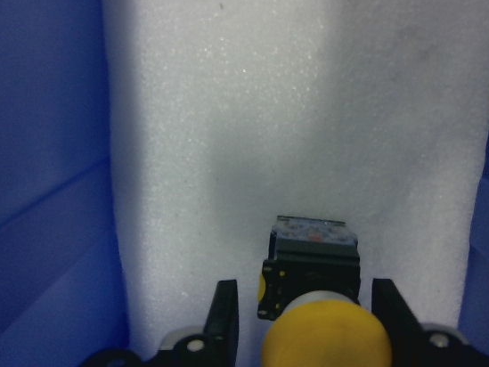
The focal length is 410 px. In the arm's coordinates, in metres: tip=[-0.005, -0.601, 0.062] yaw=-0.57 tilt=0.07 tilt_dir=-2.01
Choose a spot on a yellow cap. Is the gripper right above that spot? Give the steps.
Yellow cap: at (327, 336)
Going straight down, the gripper lands at: (297, 263)
Offset right in the image ≈ 0.004 m
Offset up in the image ≈ 0.013 m (as if seen from straight overhead; perspective puts the point's pixel below the landing spot)
Image right, in the arm's axes = (cos(yaw), sin(yaw)) = (cos(-0.57), sin(-0.57)) = (0.842, -0.540)
Image up, in the arm's axes = (-sin(yaw), cos(yaw)) = (0.540, 0.842)
Move = offset right × image right + offset up × image up = 0.004 × (0.842, -0.540) + 0.013 × (0.540, 0.842) = (0.010, 0.009) m
Target = tip + move = (-0.005, -0.601) + (0.010, 0.009) = (0.005, -0.592) m
Length of the move = √(0.010² + 0.009²) = 0.013 m
Lined up (within 0.02 m)? 0.013 < 0.02, so yes
